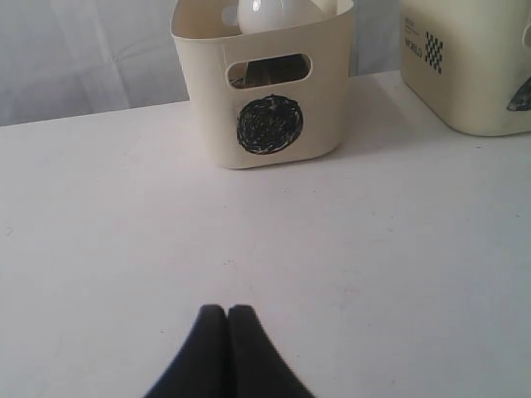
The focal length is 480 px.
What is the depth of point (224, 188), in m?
0.493
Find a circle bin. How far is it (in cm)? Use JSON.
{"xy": [285, 117], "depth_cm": 46.9}
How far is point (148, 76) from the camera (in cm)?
75.6
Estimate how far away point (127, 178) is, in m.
0.542
